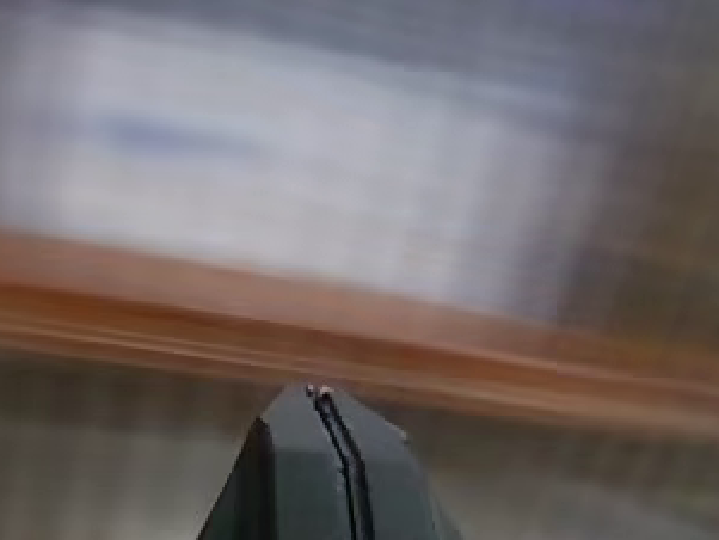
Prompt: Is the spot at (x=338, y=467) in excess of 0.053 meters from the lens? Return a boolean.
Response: true

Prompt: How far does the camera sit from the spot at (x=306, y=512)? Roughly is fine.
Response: 0.08 meters

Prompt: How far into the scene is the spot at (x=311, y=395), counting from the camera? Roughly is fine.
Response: 0.10 meters

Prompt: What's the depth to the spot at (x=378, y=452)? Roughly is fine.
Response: 0.09 meters

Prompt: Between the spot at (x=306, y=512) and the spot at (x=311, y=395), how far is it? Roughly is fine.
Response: 0.02 meters

